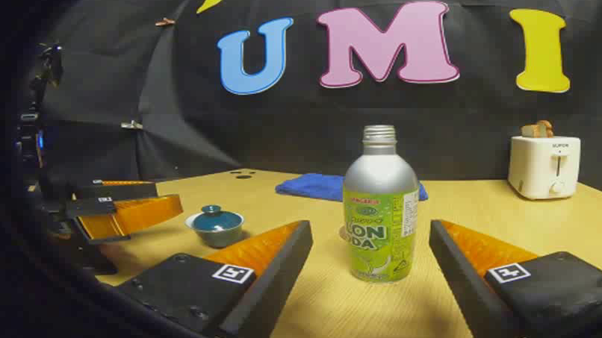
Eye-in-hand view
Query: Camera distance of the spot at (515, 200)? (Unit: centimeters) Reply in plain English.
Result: From the viewpoint of this photo, the spot at (515, 200) is 33.7 centimeters away.
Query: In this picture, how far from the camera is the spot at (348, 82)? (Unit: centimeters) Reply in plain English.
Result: From the lens, the spot at (348, 82) is about 56.6 centimeters away.
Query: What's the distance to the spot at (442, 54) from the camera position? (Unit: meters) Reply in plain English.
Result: The distance between the lens and the spot at (442, 54) is 0.425 meters.
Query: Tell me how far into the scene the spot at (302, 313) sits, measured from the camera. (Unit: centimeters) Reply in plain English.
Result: Along the camera's viewing axis, the spot at (302, 313) is 19.3 centimeters out.
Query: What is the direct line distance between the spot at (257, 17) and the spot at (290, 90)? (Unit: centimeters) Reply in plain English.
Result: The distance of the spot at (257, 17) from the spot at (290, 90) is about 31.7 centimeters.
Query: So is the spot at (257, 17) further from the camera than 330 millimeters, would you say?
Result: Yes
